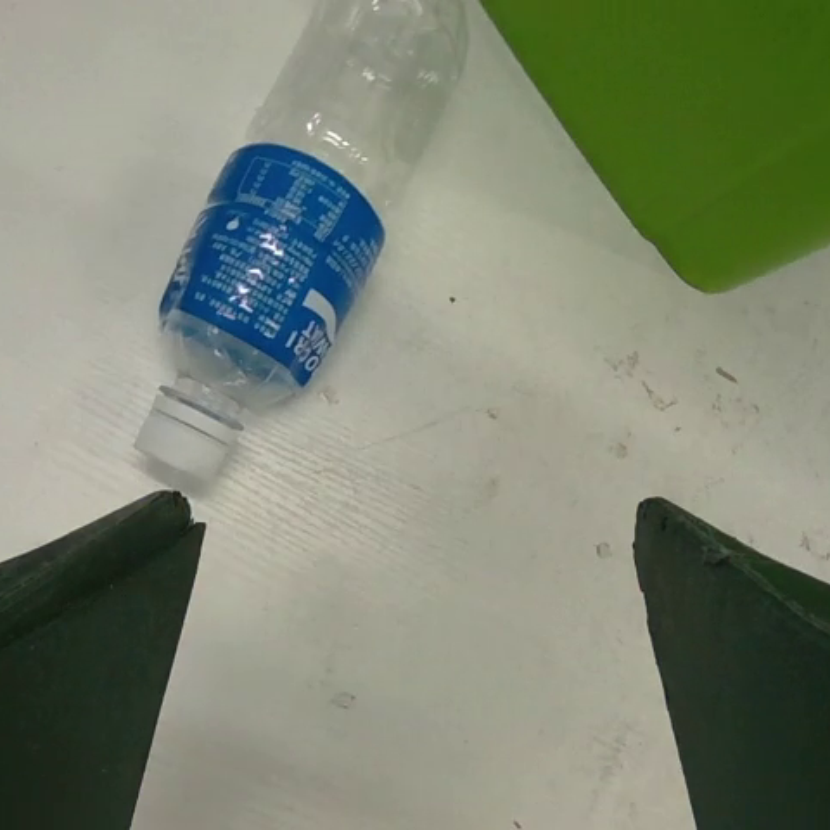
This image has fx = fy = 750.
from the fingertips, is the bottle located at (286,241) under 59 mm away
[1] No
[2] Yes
[1] No
